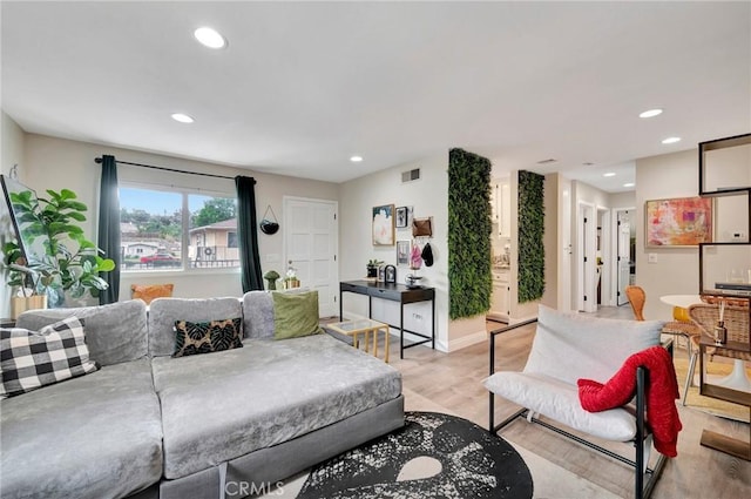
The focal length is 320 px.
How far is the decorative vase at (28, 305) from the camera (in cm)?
263.7
